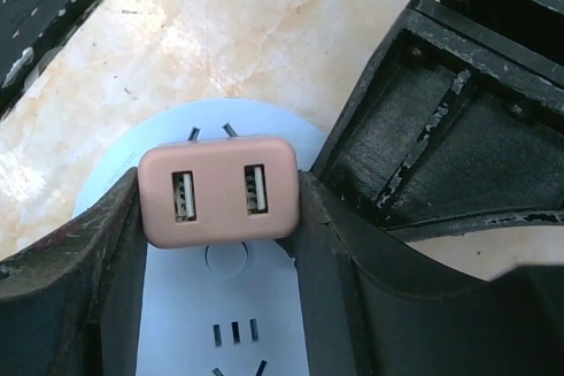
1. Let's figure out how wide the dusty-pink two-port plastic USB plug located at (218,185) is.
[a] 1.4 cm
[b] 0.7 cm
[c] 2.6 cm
c
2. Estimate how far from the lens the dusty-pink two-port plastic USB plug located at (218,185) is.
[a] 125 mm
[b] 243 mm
a
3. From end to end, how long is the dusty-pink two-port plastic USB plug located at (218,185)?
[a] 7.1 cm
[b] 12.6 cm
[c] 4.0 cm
c
